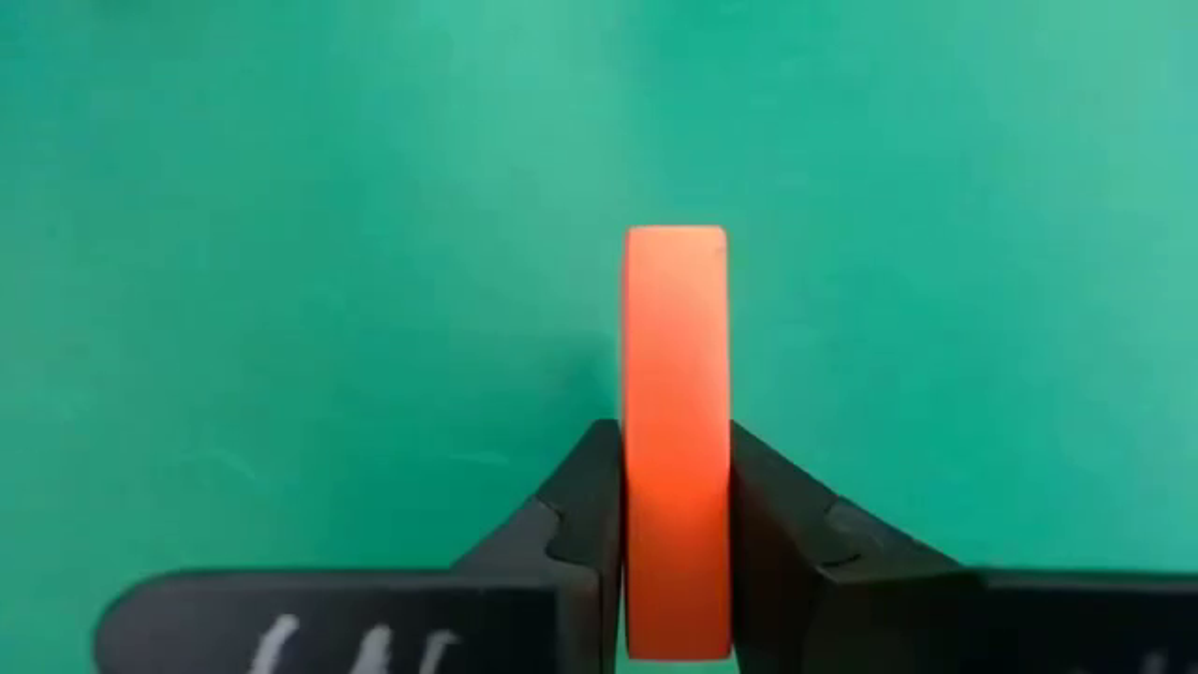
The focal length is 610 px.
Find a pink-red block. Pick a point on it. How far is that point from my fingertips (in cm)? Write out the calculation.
Where the fingertips would meet: pixel (663, 443), depth ≈ 10.9 cm
Pink-red block: pixel (676, 375), depth ≈ 8.5 cm
Forward = object depth - fingertip depth = 8.5 - 10.9 = -2.4 cm
Right of the fingertips ≈ 0.0 cm
Down from the fingertips ≈ -1.4 cm
Total distance = √(forward² + right² + down²) = √((-2.4)² + 0.0² + (-1.4)²) = 2.8 cm
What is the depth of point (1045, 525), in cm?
16.7
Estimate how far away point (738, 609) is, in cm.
8.0
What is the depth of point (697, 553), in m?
0.08
